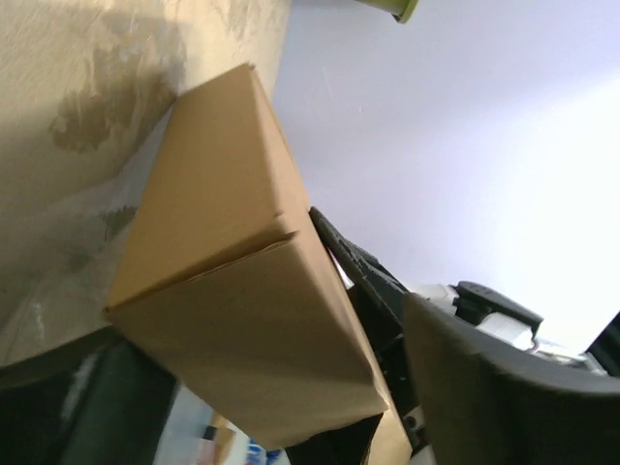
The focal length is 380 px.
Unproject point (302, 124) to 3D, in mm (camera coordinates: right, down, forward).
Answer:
(-26, -218, 740)

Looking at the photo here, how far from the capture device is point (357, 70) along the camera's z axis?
0.691 meters

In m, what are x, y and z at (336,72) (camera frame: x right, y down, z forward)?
(0.038, -0.301, 0.694)

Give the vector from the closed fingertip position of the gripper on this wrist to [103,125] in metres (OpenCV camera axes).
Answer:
(-0.081, -0.070, 0.008)

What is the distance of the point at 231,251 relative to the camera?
8.6cm

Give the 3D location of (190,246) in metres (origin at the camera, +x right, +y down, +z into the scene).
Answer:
(-0.031, 0.003, 0.092)

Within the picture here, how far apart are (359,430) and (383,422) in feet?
0.043

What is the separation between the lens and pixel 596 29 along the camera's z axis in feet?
2.099

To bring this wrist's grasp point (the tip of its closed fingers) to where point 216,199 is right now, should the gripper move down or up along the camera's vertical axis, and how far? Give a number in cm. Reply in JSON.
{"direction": "up", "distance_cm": 3.4}

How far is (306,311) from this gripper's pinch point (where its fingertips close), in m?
0.046

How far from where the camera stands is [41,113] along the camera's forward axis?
11.9cm

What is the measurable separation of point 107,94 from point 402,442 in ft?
0.695

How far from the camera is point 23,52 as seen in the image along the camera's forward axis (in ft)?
0.351

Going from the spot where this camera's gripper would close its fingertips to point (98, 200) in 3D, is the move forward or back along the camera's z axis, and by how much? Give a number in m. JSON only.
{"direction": "forward", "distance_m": 0.020}

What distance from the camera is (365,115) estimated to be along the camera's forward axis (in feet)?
2.392

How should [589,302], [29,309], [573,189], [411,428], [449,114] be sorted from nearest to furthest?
1. [29,309]
2. [411,428]
3. [449,114]
4. [573,189]
5. [589,302]

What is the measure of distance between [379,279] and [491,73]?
64.2cm

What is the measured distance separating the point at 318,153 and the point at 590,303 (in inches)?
29.87

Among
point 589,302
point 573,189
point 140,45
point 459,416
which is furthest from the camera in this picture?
point 589,302

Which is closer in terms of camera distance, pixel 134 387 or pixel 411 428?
pixel 134 387

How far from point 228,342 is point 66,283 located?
99 mm

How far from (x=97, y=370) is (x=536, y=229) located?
3.002ft

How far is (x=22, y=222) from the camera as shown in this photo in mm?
123

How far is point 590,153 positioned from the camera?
74.0 centimetres

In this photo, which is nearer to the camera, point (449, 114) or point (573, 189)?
point (449, 114)

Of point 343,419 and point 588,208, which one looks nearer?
point 343,419

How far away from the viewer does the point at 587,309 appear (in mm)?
921
